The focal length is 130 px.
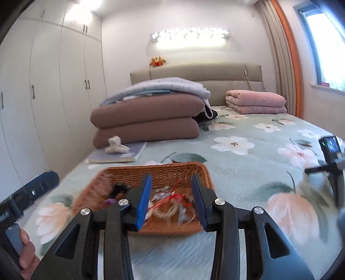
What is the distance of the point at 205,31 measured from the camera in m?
1.342

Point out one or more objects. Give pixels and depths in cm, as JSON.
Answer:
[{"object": "floral green bedspread", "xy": [248, 164], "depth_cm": 38.0}]

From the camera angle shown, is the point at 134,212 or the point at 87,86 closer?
the point at 134,212

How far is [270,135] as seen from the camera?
0.564m

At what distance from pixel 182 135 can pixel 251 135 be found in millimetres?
363

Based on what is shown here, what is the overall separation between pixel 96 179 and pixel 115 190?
69 millimetres

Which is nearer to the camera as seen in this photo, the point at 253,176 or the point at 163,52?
the point at 253,176

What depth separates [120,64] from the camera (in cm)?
168.0

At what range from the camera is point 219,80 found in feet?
5.011

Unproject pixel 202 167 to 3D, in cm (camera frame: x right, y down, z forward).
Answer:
(6.9, 5.6, 29.9)

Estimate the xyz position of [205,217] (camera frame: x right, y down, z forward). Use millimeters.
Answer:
(20, 45, 69)

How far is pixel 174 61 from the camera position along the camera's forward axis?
163.5 centimetres

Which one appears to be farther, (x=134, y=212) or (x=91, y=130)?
(x=91, y=130)

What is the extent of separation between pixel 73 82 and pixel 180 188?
163.9cm

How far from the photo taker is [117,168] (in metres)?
0.341

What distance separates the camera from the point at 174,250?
17.5cm

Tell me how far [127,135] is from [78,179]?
33.9cm

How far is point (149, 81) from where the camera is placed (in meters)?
0.876
